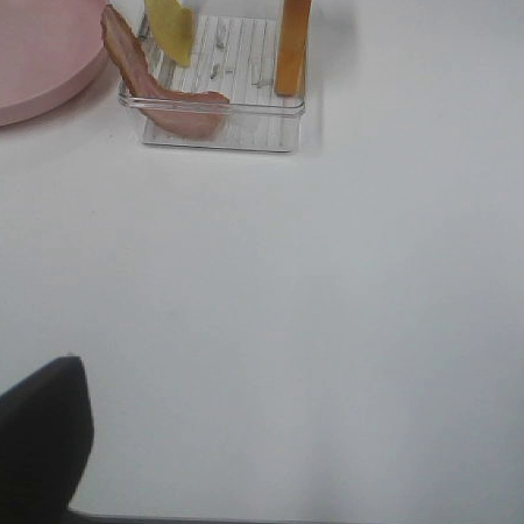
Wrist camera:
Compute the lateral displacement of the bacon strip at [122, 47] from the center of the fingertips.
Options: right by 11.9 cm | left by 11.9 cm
left by 11.9 cm
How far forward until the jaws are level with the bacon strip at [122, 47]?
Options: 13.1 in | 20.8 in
13.1 in
